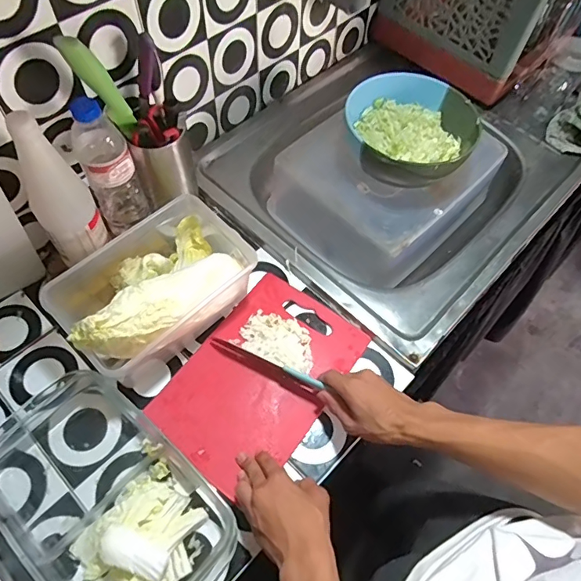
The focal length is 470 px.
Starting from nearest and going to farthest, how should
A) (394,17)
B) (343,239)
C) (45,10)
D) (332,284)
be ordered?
(45,10), (332,284), (343,239), (394,17)

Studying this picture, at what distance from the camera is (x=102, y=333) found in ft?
1.631

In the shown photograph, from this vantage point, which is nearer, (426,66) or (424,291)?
(424,291)

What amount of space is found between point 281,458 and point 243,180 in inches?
17.62

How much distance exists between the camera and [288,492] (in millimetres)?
480

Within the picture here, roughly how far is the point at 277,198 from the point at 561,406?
1169 millimetres

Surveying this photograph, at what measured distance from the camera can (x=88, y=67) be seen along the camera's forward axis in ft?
1.639

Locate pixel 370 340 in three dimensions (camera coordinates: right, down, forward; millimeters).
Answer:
(111, 69, 645)

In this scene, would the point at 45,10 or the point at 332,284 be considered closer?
the point at 45,10

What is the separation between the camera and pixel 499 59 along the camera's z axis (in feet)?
2.680

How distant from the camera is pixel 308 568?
0.413 metres

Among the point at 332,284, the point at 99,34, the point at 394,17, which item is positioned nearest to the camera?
the point at 99,34

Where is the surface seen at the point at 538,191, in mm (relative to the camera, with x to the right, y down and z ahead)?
(418, -167, 791)

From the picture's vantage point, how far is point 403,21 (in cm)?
88.8

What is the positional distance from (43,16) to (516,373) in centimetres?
147.7

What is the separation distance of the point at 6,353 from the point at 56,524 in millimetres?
237

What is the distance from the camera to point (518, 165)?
83.1 cm

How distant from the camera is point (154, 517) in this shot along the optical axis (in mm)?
505

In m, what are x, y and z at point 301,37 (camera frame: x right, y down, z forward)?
(0.020, -0.437, 0.811)

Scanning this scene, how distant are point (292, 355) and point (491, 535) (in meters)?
0.300

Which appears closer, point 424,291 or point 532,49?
point 424,291

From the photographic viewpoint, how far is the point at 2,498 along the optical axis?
0.505 m

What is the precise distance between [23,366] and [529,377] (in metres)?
1.397
